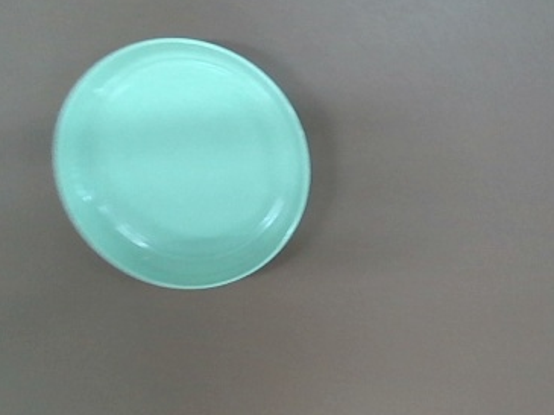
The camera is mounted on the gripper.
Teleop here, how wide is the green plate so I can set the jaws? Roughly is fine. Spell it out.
twenty centimetres
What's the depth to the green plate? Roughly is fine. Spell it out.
forty-eight centimetres
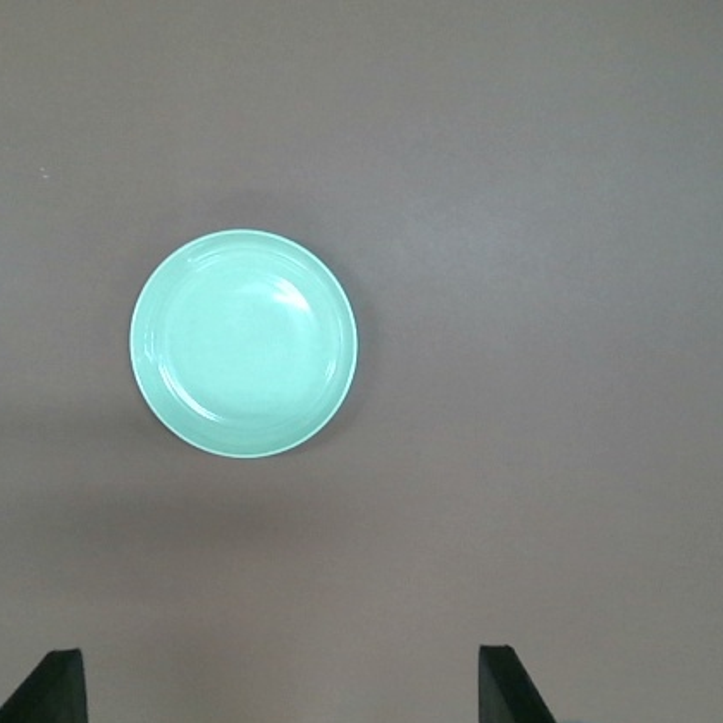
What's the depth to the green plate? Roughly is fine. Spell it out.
sixty centimetres
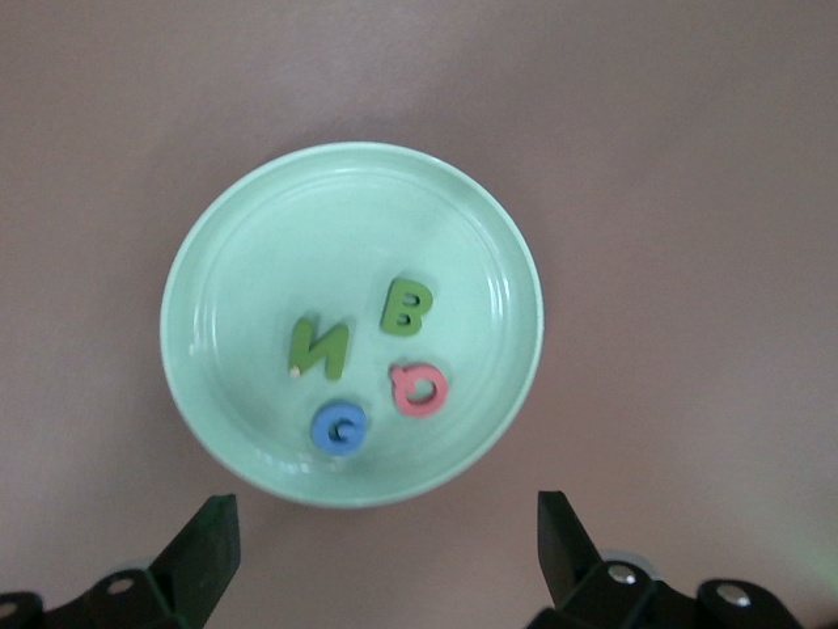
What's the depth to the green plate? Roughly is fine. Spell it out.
twenty-seven centimetres
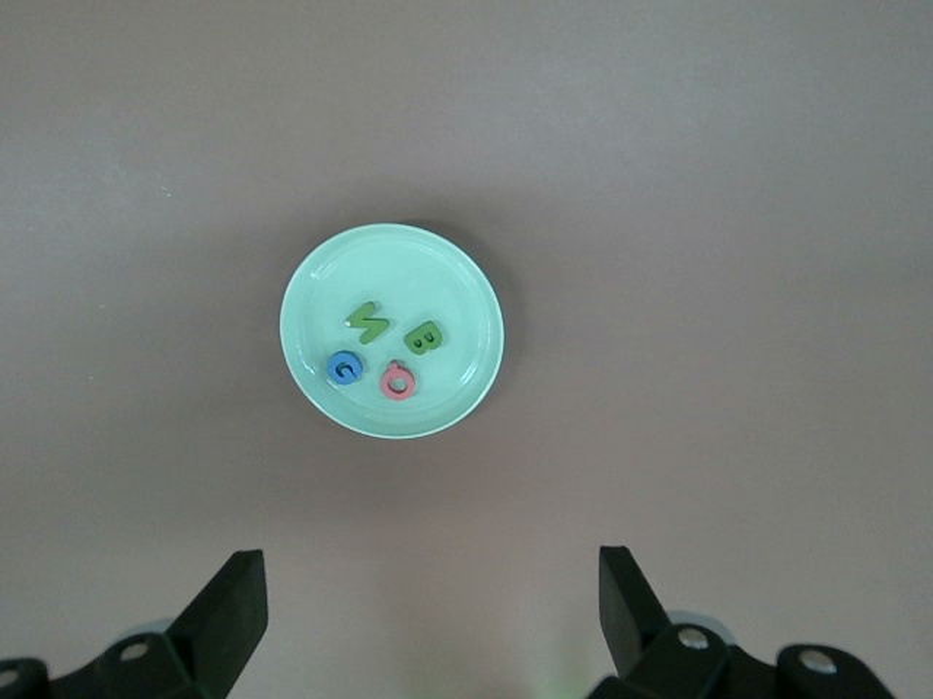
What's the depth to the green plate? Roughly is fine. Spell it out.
fifty centimetres
